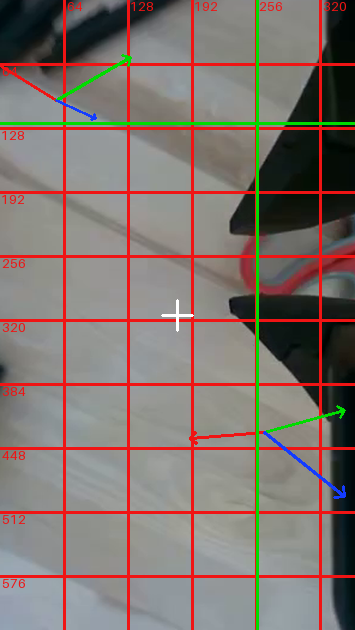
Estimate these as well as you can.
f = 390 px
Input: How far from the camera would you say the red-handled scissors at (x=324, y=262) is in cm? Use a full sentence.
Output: The red-handled scissors at (x=324, y=262) have a depth from the camera of 20.5 centimetres.
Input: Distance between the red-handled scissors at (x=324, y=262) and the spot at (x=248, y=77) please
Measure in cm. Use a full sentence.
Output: Between the red-handled scissors at (x=324, y=262) and the spot at (x=248, y=77), the distance is 10.6 centimetres.
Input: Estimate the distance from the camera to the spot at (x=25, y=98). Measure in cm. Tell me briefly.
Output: The depth of the spot at (x=25, y=98) is 19.7 centimetres.
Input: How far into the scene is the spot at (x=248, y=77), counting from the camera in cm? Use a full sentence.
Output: The spot at (x=248, y=77) appears at a camera distance of 20.0 centimetres.
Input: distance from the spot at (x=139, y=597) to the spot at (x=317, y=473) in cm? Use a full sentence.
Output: In the real scene, the spot at (x=139, y=597) and the spot at (x=317, y=473) are separated by 12.5 centimetres, point to point.
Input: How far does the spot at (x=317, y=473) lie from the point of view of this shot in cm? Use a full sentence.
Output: In camera coordinates, the spot at (x=317, y=473) has a depth of 22.3 centimetres.
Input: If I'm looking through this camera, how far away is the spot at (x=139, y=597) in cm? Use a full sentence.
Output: Looking through the camera, the spot at (x=139, y=597) is about 22.7 centimetres away.
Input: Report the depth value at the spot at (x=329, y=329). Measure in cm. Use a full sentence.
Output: From where the picture was taken, the spot at (x=329, y=329) is about 5.8 centimetres away.
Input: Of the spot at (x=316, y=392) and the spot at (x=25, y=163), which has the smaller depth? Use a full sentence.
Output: Of the spot at (x=316, y=392) and the spot at (x=25, y=163), the camera is closer to the spot at (x=316, y=392).
